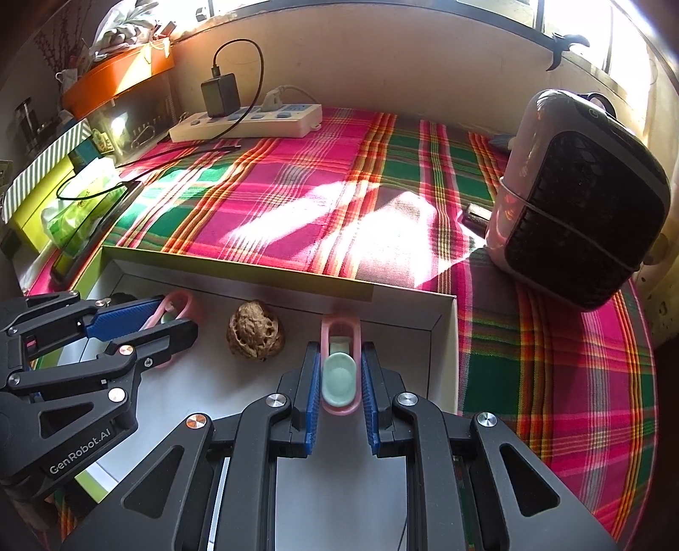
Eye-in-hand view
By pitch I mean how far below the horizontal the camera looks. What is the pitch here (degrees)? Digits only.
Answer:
53
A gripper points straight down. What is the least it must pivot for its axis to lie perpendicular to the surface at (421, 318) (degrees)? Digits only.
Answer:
87
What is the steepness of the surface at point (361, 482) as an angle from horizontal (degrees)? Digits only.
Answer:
1
